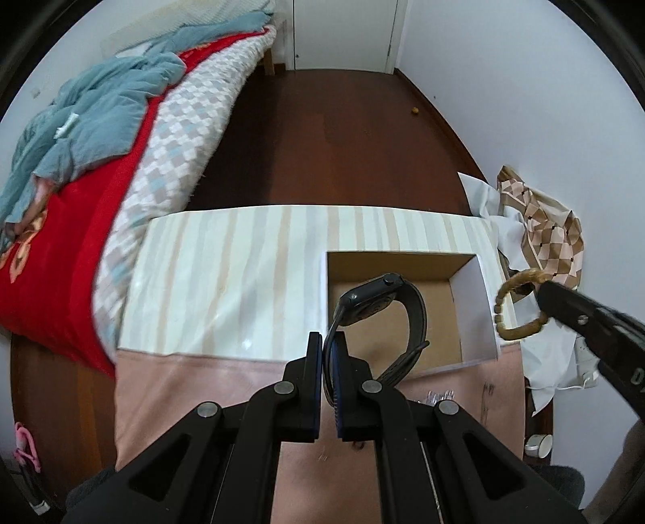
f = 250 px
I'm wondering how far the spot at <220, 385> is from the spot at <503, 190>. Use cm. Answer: 95.8 cm
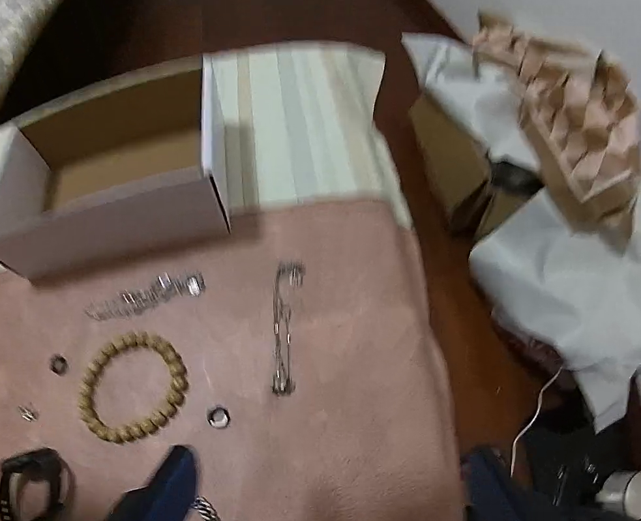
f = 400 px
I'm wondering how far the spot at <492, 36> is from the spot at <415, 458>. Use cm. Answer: 82.7 cm
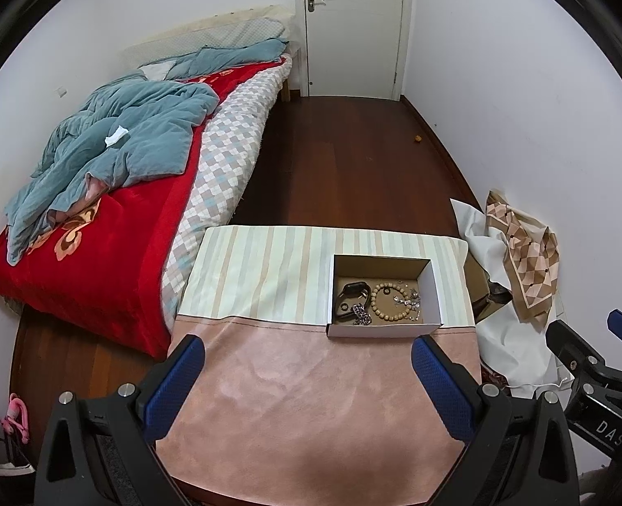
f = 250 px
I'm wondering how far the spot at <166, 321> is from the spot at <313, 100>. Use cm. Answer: 213.5 cm
